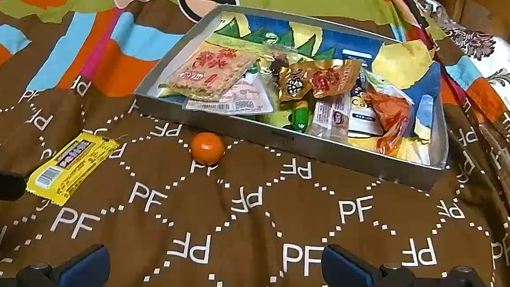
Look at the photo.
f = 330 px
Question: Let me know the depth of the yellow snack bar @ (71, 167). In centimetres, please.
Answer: About 29.9 centimetres.

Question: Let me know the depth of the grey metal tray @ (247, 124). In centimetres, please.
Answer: About 32.8 centimetres.

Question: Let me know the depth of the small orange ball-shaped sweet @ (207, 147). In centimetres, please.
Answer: About 32.3 centimetres.

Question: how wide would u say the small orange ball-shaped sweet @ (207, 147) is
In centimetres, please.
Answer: Roughly 3.4 centimetres.

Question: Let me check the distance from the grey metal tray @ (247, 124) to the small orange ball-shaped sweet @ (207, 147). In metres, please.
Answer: Close to 0.047 metres.

